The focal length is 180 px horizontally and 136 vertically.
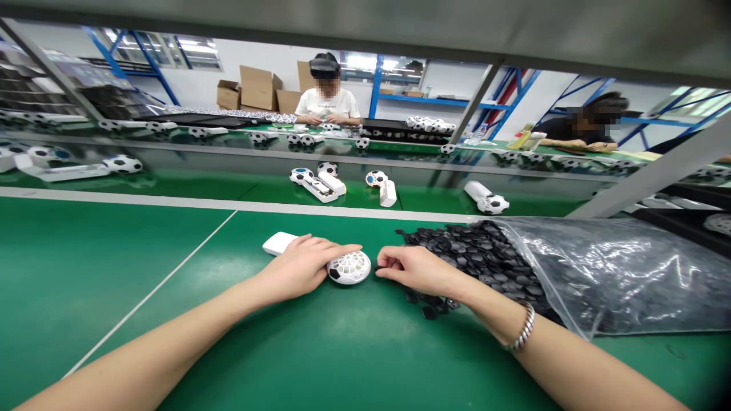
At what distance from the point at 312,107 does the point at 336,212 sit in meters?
1.314

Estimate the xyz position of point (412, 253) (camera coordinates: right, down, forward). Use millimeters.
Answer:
(67, 82, 229)

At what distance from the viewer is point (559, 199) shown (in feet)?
1.952

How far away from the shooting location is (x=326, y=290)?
26.3cm

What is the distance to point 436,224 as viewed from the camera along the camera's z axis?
1.329 ft

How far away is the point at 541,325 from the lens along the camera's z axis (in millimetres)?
180

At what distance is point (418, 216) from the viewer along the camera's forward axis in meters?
0.402

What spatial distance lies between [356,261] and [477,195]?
0.442 m

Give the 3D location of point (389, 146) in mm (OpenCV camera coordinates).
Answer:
(189, -502, 1152)

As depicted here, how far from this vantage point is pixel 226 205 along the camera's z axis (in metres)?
0.399

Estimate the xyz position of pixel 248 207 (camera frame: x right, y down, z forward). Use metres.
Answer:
(-0.250, 0.005, 0.400)

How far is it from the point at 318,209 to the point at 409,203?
1076 mm

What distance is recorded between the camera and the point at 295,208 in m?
0.402

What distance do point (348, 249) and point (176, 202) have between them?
433 millimetres

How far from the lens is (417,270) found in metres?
0.212

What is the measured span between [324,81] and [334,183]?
3.494 ft

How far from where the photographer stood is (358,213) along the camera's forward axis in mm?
398
